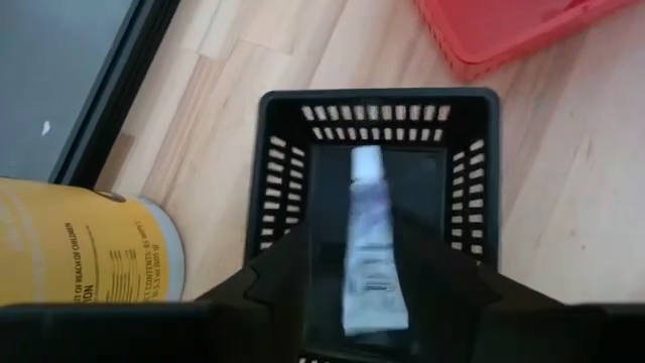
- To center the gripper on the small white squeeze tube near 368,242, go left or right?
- Right
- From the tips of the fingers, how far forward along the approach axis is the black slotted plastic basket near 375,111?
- 3 in
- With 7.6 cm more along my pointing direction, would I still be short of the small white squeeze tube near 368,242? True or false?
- False
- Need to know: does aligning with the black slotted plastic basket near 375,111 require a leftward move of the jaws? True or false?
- False
